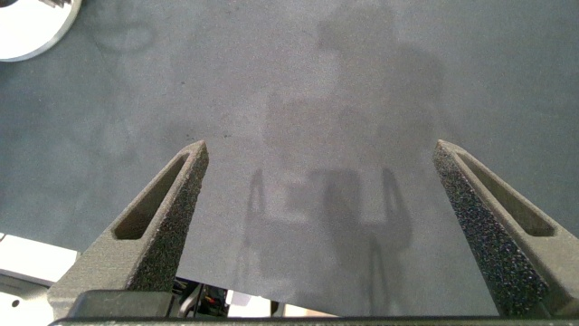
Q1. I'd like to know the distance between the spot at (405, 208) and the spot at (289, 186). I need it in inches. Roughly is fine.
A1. about 4 in

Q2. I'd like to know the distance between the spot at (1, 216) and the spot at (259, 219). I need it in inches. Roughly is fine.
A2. about 9 in

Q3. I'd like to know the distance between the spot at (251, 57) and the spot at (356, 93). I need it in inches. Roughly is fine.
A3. about 4 in

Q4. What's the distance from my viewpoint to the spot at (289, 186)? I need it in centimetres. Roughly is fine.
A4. about 24 cm

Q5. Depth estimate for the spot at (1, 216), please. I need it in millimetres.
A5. about 263 mm

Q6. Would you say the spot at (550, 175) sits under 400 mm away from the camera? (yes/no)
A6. yes

